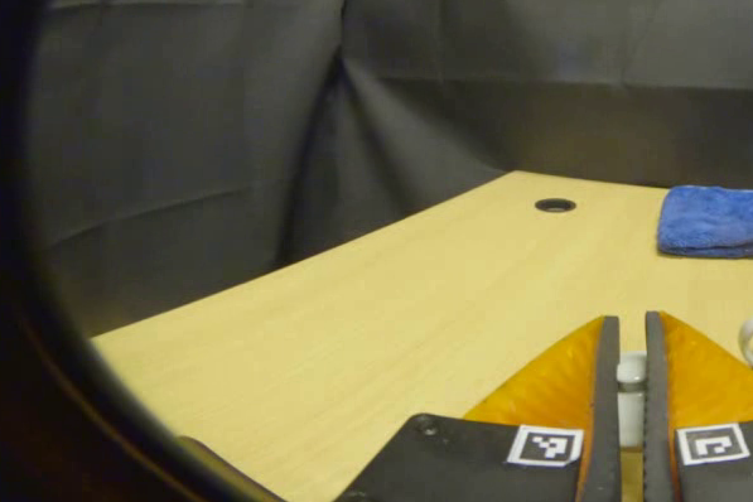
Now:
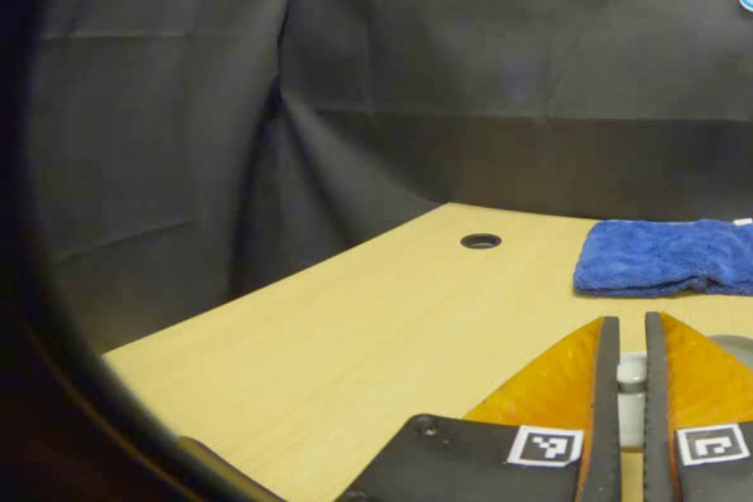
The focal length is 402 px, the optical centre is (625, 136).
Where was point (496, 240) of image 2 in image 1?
[570, 204]
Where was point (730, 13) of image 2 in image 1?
out of view
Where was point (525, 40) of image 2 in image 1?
[603, 11]
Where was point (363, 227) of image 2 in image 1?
[428, 194]
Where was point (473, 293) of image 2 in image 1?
[556, 251]
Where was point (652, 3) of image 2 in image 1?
out of view
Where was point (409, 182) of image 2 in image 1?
[477, 149]
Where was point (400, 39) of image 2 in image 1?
[474, 8]
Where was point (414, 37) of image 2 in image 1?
[489, 6]
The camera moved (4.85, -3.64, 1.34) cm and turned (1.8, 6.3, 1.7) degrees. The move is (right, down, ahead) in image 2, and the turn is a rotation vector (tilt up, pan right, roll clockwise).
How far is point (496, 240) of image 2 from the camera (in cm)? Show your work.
In image 1: (570, 204)
Lens distortion: too large to triangulate
Estimated depth ≈ 53.7 cm
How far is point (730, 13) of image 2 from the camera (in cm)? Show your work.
In image 1: out of view, so can't triangulate
Estimated depth ≈ 59.4 cm
